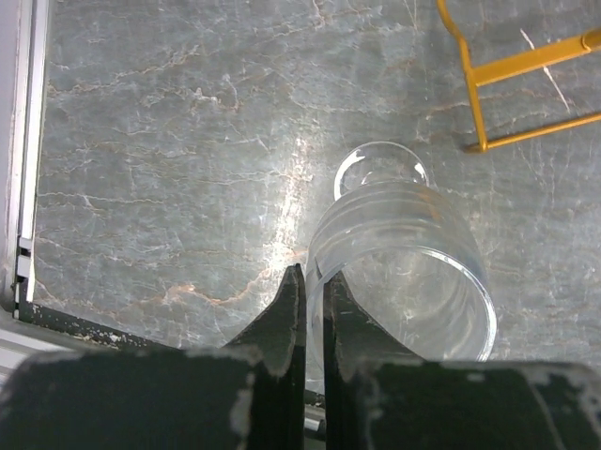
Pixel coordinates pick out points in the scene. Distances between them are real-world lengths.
distance from the spot at pixel 561,302 to the spot at pixel 533,283 is roughly 2.8 centimetres
Measured from the camera, the spot at pixel 533,283 is 31.8 centimetres away.
The distance from the camera to the spot at pixel 401,160 is 31.3 centimetres.
As far as I can tell, the spot at pixel 78,47 is 33.2 centimetres from the camera.
From the lens, the spot at pixel 322,302 is about 11.1 centimetres away.
